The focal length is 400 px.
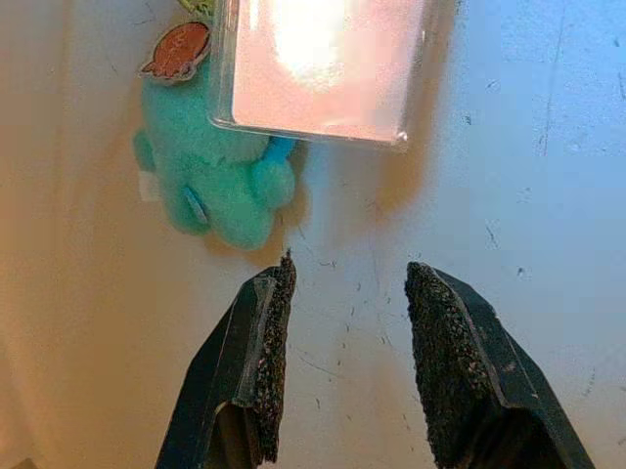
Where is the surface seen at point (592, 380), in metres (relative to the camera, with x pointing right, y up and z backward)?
(0.091, -0.049, -0.129)

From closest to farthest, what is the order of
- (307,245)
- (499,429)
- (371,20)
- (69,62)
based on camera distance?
(499,429)
(371,20)
(307,245)
(69,62)

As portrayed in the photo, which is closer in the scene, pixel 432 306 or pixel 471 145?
pixel 432 306

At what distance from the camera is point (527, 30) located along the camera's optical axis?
0.111 m

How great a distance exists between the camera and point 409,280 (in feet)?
0.356

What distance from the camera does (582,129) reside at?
0.113m

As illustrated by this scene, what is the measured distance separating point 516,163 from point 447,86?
3.3 cm

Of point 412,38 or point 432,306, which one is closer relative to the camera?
point 432,306

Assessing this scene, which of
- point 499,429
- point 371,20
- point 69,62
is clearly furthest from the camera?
point 69,62

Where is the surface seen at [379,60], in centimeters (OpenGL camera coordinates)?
(2.0, 5.3, -12.3)

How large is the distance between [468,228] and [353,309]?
0.209ft

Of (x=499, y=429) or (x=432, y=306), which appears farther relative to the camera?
(x=432, y=306)

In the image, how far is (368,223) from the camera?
0.527ft

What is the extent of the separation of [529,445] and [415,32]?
112mm

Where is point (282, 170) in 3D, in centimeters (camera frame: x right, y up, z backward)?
(-1.2, 2.3, -15.5)

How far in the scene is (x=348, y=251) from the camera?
16.9 cm

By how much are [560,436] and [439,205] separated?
90 millimetres

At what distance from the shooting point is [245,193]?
156 millimetres

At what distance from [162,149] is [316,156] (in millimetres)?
60

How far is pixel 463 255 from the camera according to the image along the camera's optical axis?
143 millimetres

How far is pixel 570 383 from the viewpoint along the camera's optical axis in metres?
0.133

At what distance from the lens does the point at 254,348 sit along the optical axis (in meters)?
0.076

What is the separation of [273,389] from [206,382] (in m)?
0.012
